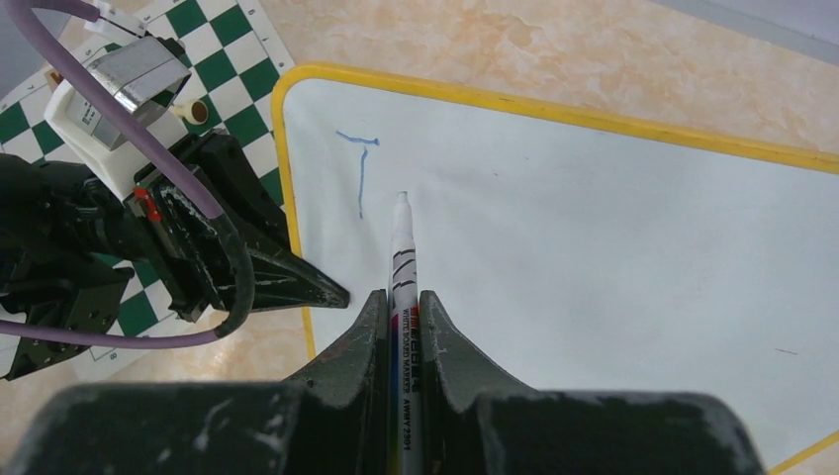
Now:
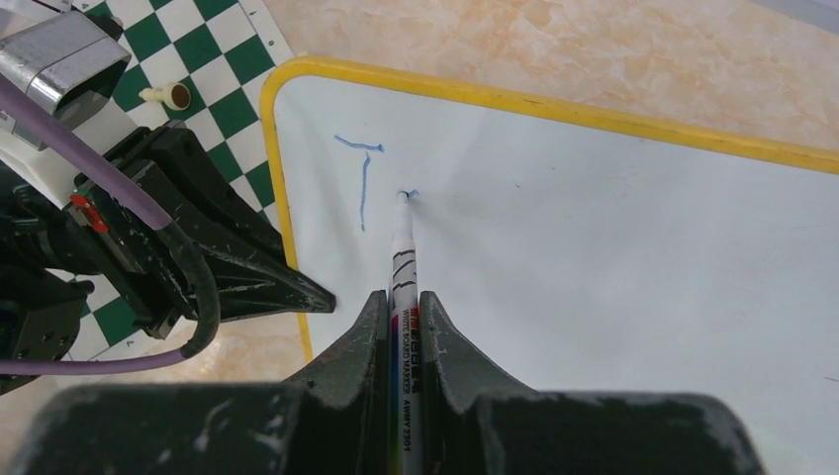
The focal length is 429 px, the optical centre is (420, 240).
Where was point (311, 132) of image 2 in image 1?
[312, 122]
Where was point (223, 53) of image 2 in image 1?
[238, 75]
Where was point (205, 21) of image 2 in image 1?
[223, 46]
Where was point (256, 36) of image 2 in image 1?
[268, 58]
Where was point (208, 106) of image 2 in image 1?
[223, 120]
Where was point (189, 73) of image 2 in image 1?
[207, 92]
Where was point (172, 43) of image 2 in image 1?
[193, 66]
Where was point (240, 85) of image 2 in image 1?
[253, 102]
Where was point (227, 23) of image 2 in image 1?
[242, 48]
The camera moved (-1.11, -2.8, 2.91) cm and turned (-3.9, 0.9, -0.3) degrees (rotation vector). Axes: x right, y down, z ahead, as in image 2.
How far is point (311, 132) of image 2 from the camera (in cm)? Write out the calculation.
Match in image 1: (312, 122)
Lens distortion: small
Without the rotation = (312, 122) rotated by (3.9, -0.9, 0.3) degrees = (303, 89)
Disparity in y = 89 - 132 = -43 px
Pixels from centre = 89 - 240 = -151 px
Depth = (focal length * move down - pixels from centre * move ahead) / disparity = (429 * (-2.8) - (-151) * 2.91) / (-43) = (-1201.2 - (-439.41)) / (-43) = -761.79 / (-43) = 17.7 cm
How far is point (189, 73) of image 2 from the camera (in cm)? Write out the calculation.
Match in image 1: (207, 92)
Lens distortion: small
Without the rotation = (207, 92) rotated by (3.9, -0.9, 0.3) degrees = (194, 56)
Disparity in y = 56 - 73 = -17 px
Pixels from centre = 56 - 240 = -184 px
Depth = (focal length * move down - pixels from centre * move ahead) / disparity = (429 * (-2.8) - (-184) * 2.91) / (-17) = (-1201.2 - (-535.44)) / (-17) = -665.76 / (-17) = 39.2 cm
